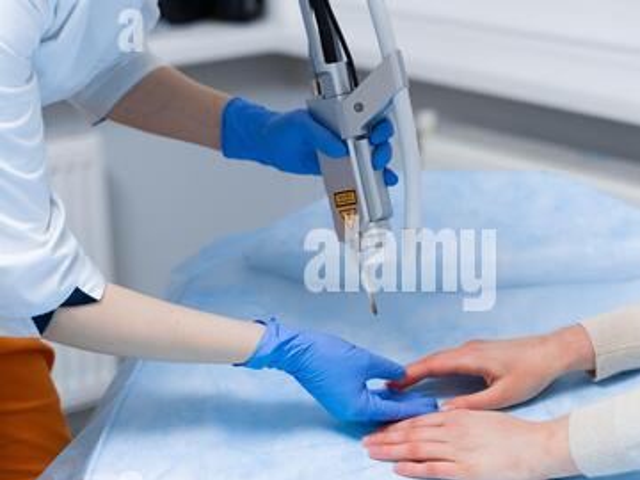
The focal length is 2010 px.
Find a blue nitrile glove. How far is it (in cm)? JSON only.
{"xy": [338, 376], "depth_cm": 185.6}
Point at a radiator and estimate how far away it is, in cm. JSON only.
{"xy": [626, 180], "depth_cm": 272.3}
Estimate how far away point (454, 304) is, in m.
2.168
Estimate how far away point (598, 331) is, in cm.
200.1
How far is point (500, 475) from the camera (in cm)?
177.8
